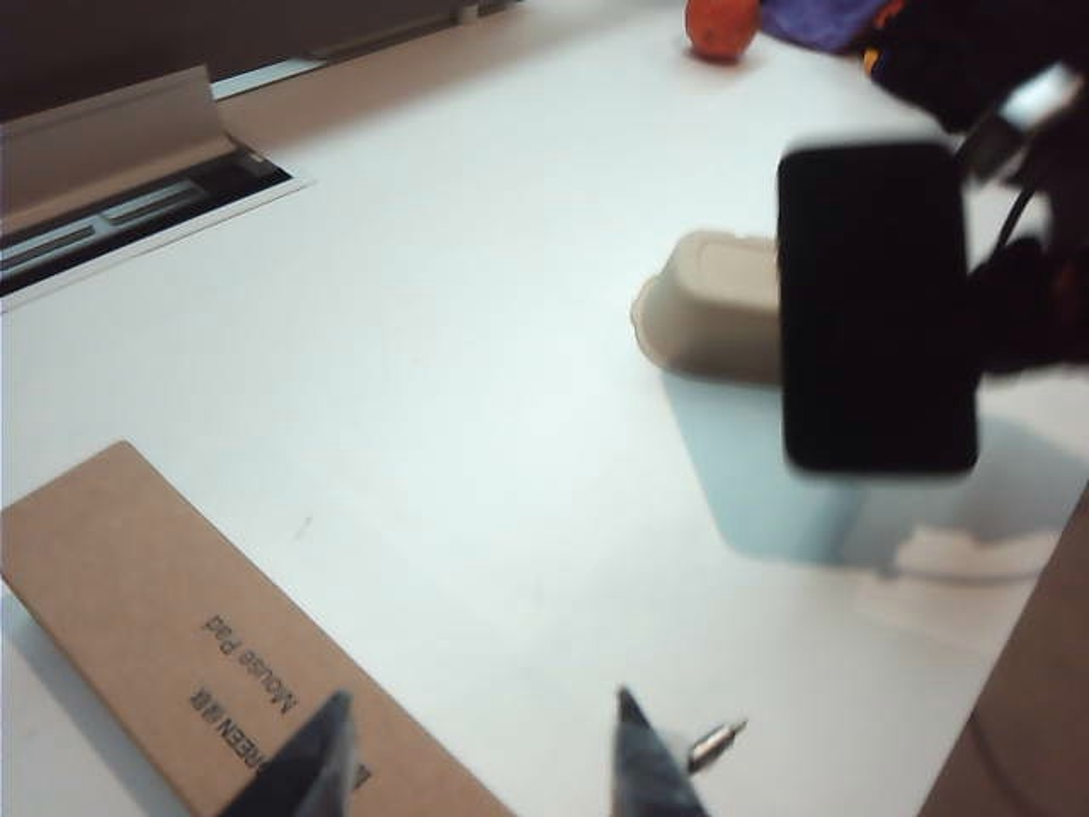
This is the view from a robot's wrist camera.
Relative to the camera, the dark phone sits at a depth of three hundred forty-six millimetres.
Physically, the dark phone is about one hundred fifty-one millimetres in length.
